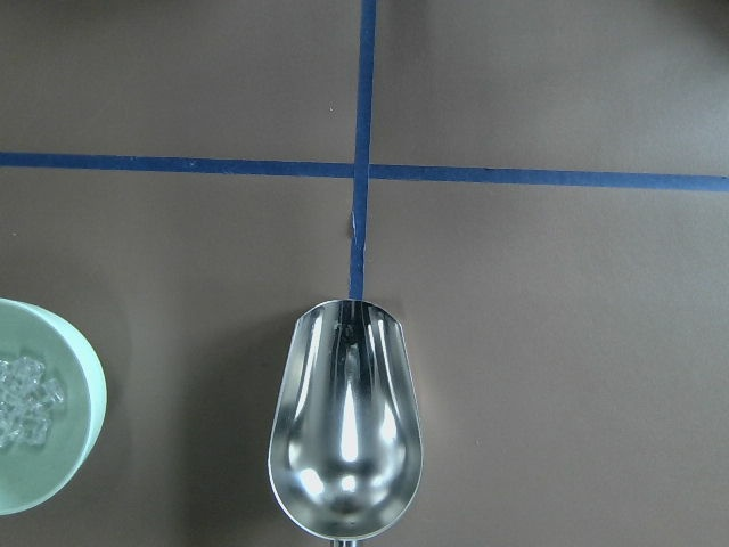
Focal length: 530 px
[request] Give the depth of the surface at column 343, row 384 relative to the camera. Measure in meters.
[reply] It's about 0.347 meters away.
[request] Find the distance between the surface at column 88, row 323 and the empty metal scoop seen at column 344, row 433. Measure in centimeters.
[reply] My estimate is 20.0 centimeters.
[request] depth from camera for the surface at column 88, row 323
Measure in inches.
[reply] It's roughly 14.8 inches from the lens.
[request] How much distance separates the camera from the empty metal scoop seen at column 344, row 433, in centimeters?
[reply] About 34.3 centimeters from the camera.
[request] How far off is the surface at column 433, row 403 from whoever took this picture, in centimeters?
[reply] It's 37.1 centimeters away.
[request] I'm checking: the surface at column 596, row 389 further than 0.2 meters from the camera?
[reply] yes
